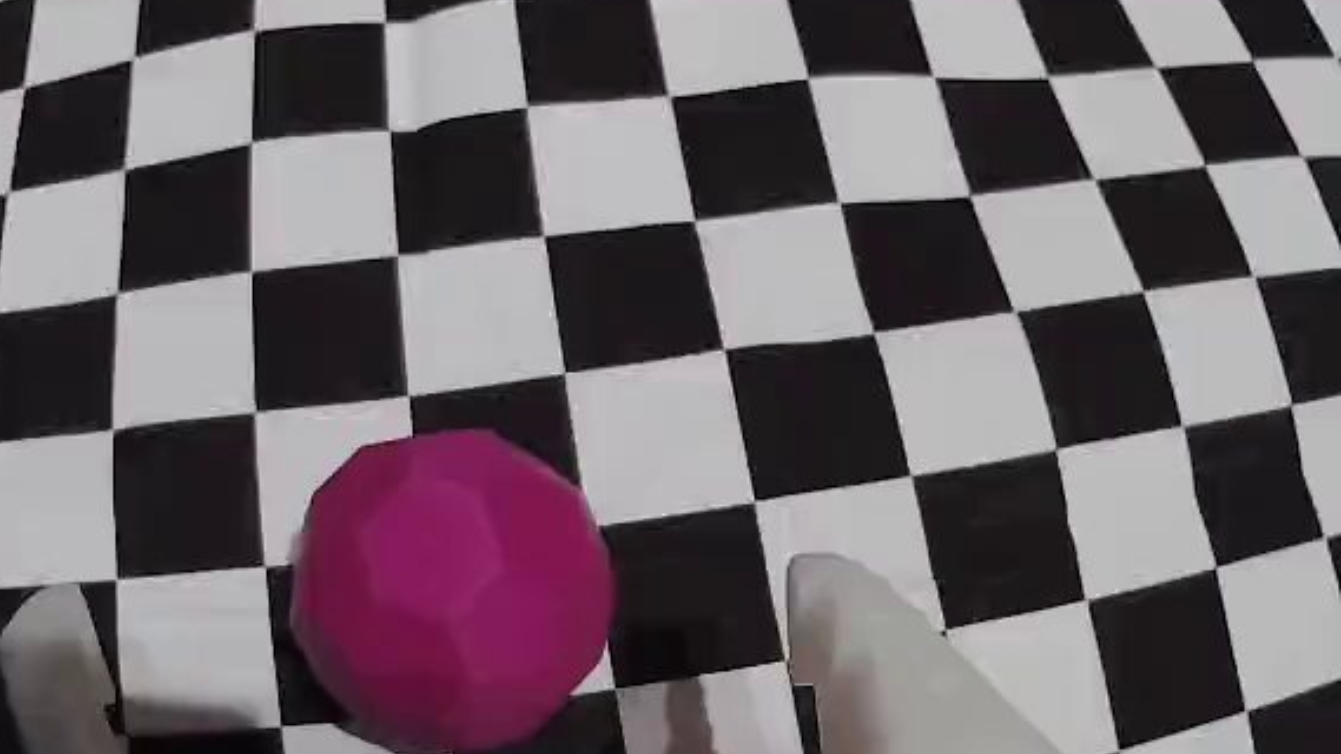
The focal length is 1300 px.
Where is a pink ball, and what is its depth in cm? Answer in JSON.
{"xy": [453, 587], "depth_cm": 11.6}
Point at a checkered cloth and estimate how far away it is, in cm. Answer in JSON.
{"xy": [851, 182], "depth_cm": 17.5}
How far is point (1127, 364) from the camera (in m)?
0.17
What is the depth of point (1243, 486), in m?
0.16
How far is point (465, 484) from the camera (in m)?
0.12
